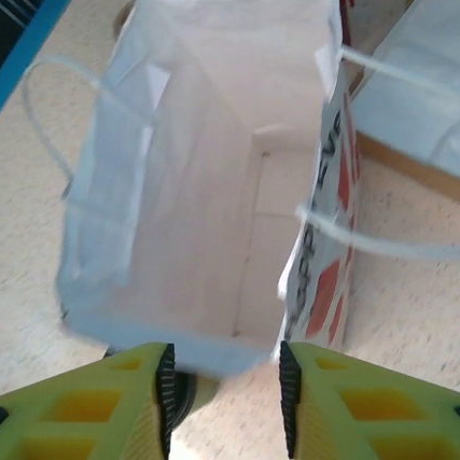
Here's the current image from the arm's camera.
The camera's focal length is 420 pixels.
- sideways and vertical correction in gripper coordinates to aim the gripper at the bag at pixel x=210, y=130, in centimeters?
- left by 1.1 cm, then down by 3.0 cm
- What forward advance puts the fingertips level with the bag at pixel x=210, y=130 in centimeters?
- 28.4 cm
